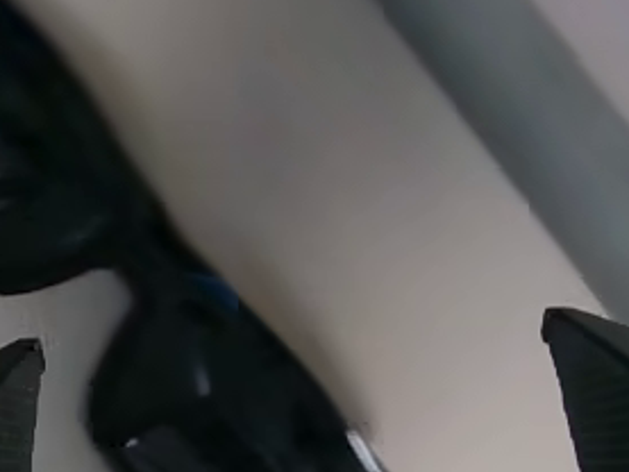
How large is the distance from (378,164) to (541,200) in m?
0.041

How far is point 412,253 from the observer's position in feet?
0.746

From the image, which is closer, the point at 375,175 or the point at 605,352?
the point at 605,352

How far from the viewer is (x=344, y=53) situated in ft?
0.771

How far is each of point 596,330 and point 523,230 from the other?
116 millimetres

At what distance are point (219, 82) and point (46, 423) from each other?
95 millimetres

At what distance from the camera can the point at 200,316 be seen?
19.5 centimetres

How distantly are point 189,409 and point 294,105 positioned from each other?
3.25 inches

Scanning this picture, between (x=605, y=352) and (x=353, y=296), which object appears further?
(x=353, y=296)

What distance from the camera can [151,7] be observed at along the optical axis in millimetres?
230

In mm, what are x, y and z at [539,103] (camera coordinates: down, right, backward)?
(-30, 52, -216)

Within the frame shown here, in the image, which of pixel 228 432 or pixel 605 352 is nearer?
pixel 605 352

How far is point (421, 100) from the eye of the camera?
9.28 inches

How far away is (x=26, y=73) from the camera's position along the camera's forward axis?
8.04 inches

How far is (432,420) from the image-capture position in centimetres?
22.0

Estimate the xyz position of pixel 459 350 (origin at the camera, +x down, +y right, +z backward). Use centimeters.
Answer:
(2.9, 3.6, -22.4)

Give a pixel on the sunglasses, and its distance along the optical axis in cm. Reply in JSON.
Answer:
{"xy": [126, 355], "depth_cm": 19.8}

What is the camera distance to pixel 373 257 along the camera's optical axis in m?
0.226
